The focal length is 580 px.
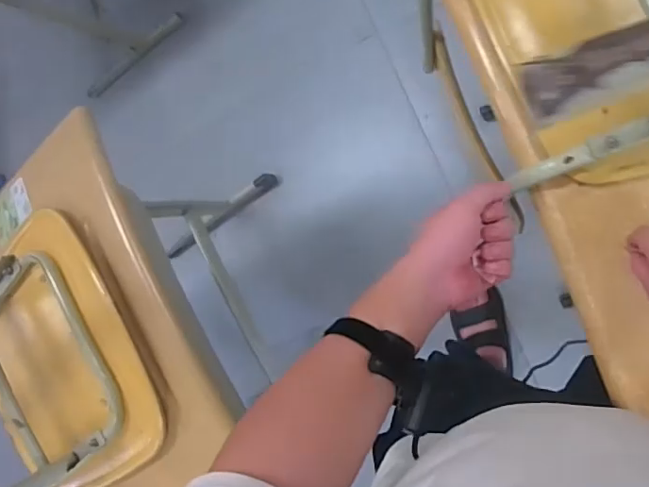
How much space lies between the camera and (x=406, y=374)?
0.45 meters

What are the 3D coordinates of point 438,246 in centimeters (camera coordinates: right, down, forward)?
(9.5, 0.2, 47.8)

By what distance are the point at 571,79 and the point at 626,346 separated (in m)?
0.47

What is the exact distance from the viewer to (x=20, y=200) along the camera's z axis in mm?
776

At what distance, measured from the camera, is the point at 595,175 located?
527mm

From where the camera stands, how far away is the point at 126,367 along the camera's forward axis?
67.8cm

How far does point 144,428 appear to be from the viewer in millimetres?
678

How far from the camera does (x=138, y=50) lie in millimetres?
1640

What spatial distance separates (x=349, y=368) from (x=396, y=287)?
78 mm

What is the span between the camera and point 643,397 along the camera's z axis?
52.9cm

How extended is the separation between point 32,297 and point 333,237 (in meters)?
0.79

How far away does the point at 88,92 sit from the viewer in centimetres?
167.5

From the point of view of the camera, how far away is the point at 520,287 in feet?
4.36

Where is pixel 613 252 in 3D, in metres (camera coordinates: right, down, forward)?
(0.287, 0.006, 0.531)

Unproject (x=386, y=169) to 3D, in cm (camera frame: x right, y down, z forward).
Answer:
(14.3, -17.5, 137.5)
